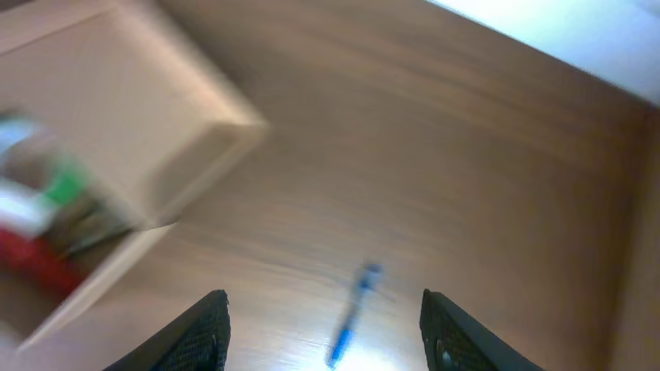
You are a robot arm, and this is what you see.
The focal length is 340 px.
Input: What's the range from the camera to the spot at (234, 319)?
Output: roughly 400 millimetres
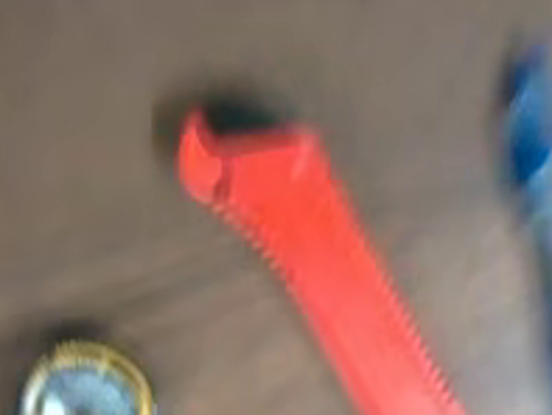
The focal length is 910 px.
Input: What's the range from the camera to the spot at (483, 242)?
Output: roughly 290 millimetres
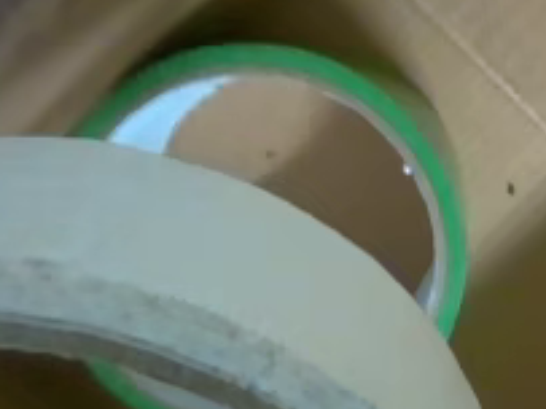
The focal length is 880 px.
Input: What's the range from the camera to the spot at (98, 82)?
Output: roughly 183 millimetres
